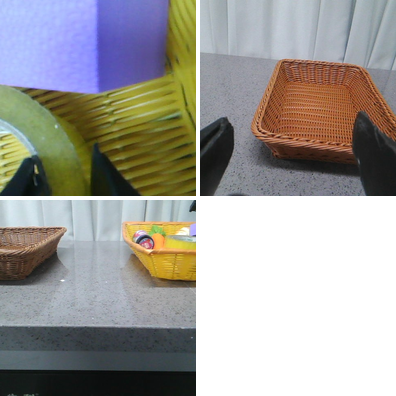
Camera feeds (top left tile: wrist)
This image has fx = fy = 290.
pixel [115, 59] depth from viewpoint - 10.0 cm
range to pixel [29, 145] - 10.9 cm
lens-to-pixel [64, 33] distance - 9.2 cm
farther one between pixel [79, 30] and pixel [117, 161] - pixel [117, 161]
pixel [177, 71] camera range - 15.5 cm
